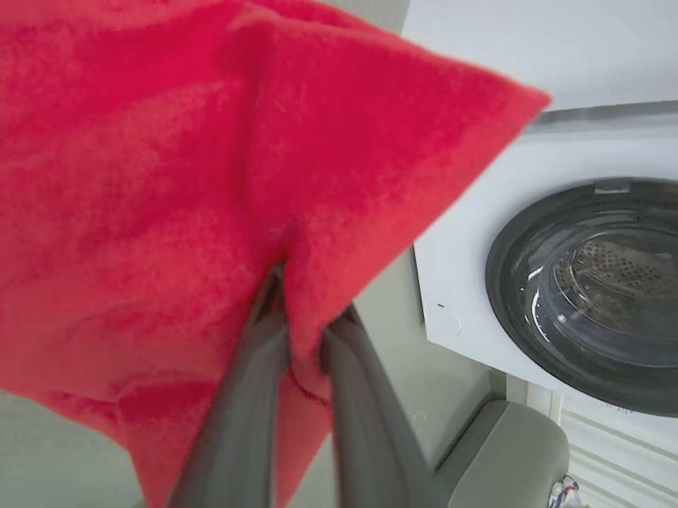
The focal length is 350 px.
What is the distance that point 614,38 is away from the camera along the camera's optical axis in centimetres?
53.8

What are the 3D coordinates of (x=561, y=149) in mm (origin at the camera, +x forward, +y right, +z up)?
(613, 369, 175)

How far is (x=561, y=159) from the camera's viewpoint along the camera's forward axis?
2.021 ft

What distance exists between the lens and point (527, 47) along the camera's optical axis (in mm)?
602

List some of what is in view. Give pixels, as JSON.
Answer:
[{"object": "washing machine", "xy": [624, 296]}, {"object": "red garment", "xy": [60, 177]}]

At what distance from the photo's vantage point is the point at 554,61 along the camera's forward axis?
0.608 m

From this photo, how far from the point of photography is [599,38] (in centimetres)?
54.6

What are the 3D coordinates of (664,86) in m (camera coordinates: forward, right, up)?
(0.573, 0.513, 0.264)

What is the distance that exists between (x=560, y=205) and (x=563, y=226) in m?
0.034

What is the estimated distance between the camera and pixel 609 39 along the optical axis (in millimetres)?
542

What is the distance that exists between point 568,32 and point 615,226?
1.020 ft

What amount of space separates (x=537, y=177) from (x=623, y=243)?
162 millimetres

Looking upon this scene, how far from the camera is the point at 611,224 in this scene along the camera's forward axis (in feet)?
1.923

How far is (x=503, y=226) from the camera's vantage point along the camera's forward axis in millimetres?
663

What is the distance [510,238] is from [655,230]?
0.198 meters
